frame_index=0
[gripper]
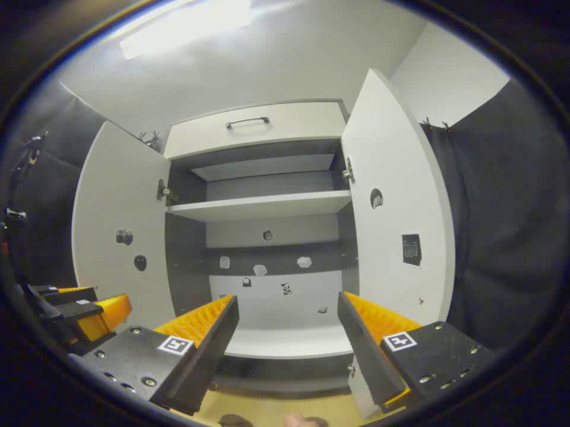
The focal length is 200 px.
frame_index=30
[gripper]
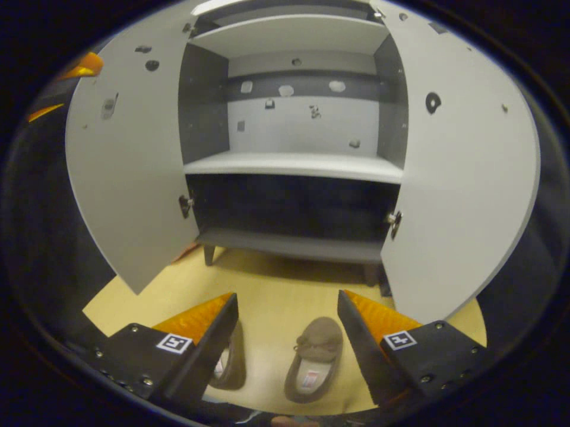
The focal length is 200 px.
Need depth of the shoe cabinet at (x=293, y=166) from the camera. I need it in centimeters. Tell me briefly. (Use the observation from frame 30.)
33.2 cm or so.
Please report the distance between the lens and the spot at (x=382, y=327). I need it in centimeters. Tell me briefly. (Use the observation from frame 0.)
Estimated at 8.0 cm.
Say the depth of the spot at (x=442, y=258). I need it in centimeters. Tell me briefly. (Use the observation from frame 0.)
It's 12.2 cm away.
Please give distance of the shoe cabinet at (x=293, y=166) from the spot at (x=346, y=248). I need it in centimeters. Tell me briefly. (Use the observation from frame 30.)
It comes to 21.8 cm.
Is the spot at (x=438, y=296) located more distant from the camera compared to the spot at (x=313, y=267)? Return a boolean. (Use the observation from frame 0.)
false
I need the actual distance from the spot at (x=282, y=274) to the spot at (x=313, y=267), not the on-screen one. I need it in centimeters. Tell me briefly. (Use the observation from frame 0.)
I get 10.8 cm.
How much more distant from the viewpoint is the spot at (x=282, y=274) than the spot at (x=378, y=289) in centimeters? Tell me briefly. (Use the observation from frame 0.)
About 35.3 cm further away.
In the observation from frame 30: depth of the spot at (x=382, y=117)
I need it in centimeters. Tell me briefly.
The camera is 41.8 cm from the spot at (x=382, y=117).
